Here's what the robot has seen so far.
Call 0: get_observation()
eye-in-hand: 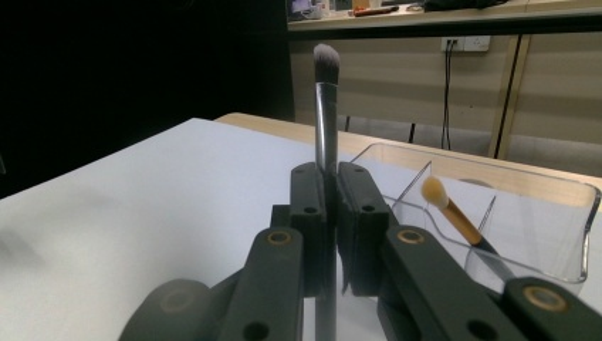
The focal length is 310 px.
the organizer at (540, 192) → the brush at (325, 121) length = 16 cm.
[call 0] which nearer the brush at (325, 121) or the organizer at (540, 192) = The brush.
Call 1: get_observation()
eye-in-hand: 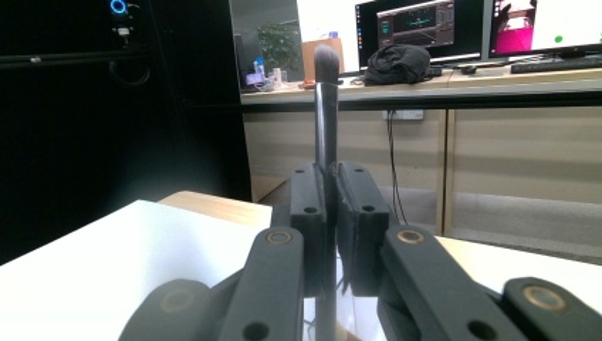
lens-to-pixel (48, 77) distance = 118 cm.
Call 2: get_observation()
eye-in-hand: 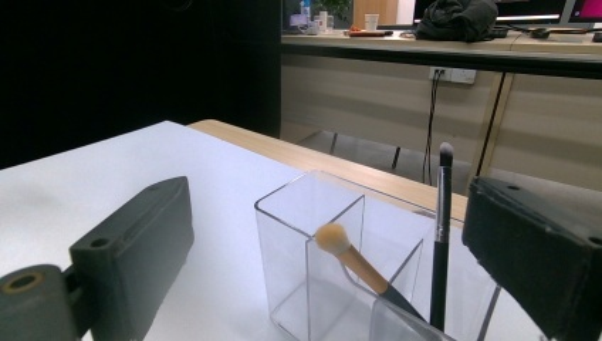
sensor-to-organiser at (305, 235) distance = 16 cm.
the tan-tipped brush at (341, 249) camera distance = 12 cm.
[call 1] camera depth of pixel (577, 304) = 5 cm.
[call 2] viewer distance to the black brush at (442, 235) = 16 cm.
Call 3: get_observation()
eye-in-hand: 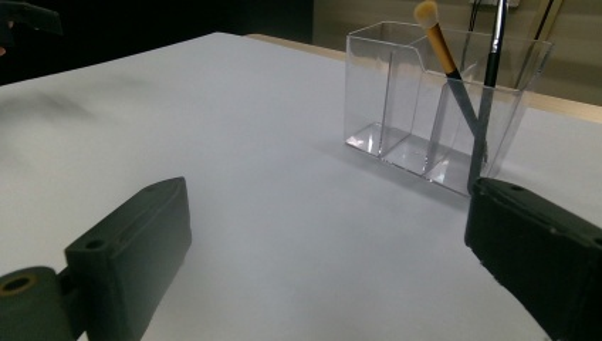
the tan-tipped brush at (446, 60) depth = 19 cm.
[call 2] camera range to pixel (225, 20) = 147 cm.
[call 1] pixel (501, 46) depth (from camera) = 136 cm.
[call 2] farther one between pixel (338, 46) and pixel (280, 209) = Pixel (338, 46).
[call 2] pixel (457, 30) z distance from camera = 116 cm.
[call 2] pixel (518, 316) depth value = 22 cm.
